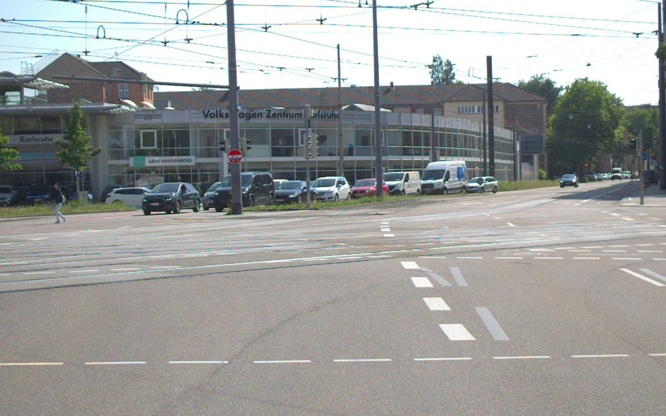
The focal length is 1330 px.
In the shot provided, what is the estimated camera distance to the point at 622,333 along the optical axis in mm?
13511

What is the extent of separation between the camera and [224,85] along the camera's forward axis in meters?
55.9

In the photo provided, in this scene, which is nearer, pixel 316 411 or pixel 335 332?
pixel 316 411

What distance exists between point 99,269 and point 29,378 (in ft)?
39.3

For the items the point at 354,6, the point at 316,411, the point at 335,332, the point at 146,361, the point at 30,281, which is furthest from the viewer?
the point at 354,6

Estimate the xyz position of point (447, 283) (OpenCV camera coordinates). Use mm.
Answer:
(1655, 1085, 19272)

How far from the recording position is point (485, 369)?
11.0m

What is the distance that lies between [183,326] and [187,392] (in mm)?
4384

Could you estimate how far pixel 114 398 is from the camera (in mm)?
9532

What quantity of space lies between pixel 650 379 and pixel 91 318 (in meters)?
6.90

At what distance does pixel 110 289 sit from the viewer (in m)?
18.3

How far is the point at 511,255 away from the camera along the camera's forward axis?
80.4ft

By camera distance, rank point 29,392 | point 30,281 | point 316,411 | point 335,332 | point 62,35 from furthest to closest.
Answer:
point 62,35 > point 30,281 > point 335,332 > point 29,392 > point 316,411

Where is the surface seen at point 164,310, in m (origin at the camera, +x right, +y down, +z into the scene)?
(-2.01, 1.20, 15.81)

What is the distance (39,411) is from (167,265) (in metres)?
14.6

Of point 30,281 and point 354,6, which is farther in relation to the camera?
point 354,6

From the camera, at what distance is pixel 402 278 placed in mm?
20095

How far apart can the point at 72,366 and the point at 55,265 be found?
1303 centimetres

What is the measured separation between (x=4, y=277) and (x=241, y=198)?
136 feet

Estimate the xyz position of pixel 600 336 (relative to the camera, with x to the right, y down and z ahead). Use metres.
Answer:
(2.68, 1.27, 13.35)

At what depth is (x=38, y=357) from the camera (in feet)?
38.4

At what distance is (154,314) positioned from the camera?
605 inches

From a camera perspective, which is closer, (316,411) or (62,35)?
(316,411)
